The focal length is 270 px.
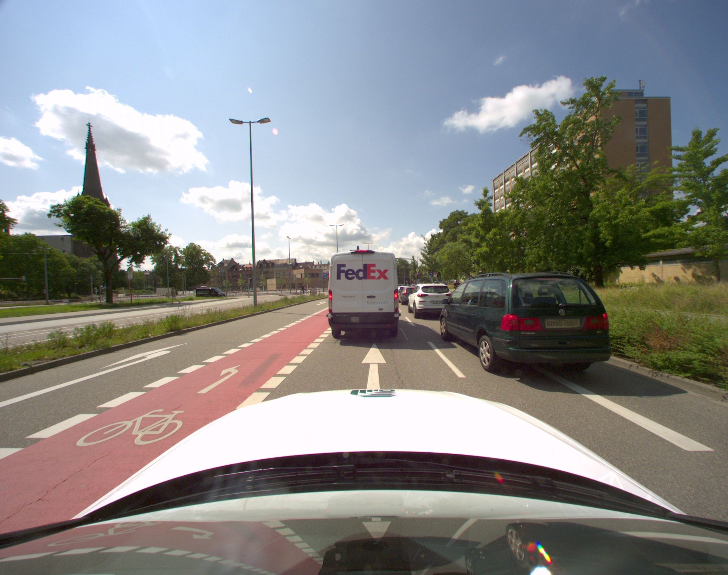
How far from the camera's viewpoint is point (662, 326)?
16.0 feet

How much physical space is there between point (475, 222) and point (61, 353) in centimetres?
1397

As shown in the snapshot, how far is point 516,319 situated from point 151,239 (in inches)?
1489

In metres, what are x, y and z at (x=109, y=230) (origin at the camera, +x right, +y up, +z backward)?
(-27.36, 5.79, -28.71)

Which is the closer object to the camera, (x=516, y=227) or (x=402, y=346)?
(x=402, y=346)

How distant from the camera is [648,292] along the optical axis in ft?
40.1

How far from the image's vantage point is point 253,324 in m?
11.2

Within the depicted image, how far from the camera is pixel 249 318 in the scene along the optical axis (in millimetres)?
13374

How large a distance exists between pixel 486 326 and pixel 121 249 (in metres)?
37.5

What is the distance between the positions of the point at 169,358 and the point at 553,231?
79.4ft

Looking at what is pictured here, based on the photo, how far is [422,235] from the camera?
1078 inches

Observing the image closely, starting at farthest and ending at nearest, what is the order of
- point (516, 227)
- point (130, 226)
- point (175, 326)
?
point (130, 226), point (516, 227), point (175, 326)

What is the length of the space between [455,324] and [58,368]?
8185mm

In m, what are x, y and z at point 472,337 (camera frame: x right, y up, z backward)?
(2.08, -1.03, -5.49)

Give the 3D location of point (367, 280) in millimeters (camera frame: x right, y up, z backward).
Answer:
(-45, 149, -7427)

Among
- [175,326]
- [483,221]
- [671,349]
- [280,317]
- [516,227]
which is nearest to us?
[671,349]

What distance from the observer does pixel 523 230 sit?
25.1 m

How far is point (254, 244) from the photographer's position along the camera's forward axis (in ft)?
57.9

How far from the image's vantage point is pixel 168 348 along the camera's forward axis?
7.08 m

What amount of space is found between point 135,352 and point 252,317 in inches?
285

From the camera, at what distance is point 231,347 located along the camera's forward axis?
23.1 ft

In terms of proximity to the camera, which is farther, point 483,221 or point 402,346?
point 483,221
